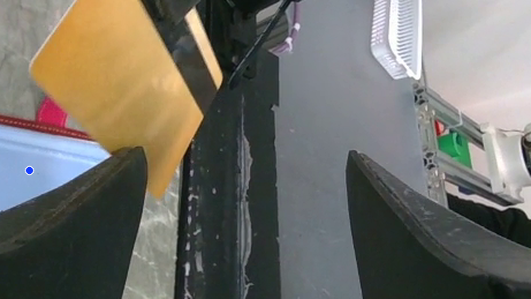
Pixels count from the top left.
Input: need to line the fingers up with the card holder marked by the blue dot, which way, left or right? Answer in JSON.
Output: {"estimate": "left"}
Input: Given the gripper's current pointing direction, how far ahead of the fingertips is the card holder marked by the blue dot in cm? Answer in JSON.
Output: {"estimate_cm": 9.3}
